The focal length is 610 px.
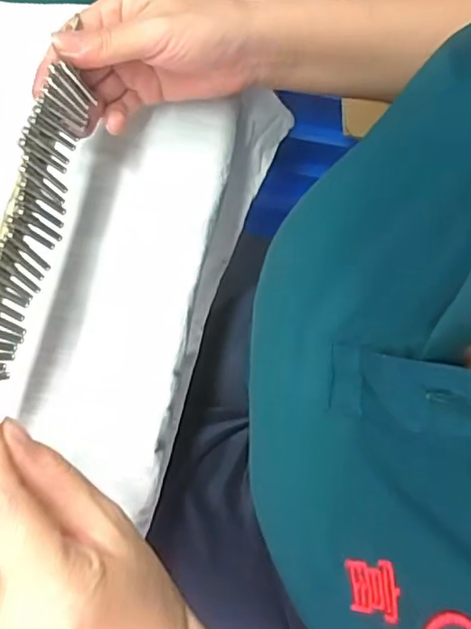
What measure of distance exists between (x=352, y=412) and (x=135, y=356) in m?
0.150

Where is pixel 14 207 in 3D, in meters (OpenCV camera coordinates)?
(-0.103, -0.050, 0.266)

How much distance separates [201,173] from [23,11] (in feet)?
0.574

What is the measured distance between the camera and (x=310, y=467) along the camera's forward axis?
254 mm

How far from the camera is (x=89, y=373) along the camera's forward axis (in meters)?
0.349

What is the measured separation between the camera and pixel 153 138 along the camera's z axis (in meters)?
0.376

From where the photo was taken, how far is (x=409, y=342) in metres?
0.236

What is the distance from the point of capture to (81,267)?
0.359m

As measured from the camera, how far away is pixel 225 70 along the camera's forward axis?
32.7 centimetres

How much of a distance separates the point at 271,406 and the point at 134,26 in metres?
0.198

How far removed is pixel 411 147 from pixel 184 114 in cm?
17.7

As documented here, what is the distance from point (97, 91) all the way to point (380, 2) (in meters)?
0.178

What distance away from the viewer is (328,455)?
0.250 meters

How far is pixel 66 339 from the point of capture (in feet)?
1.148

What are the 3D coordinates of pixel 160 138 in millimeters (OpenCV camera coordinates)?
(-50, -116, 377)

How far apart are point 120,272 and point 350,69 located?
7.26 inches

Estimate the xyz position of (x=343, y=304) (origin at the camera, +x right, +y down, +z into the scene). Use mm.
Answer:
(42, -7, 251)

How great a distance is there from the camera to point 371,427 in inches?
9.34
